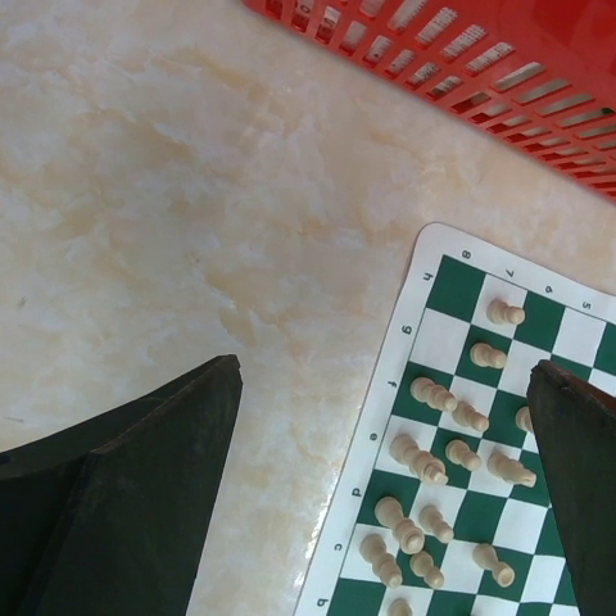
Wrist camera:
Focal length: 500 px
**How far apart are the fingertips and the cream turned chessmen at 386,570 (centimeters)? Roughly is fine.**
21

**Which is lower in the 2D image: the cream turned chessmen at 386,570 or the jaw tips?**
the cream turned chessmen at 386,570

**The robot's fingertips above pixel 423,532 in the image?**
yes

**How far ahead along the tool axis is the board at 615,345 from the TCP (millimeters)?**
151

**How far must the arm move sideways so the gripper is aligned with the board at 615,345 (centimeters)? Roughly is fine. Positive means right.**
18

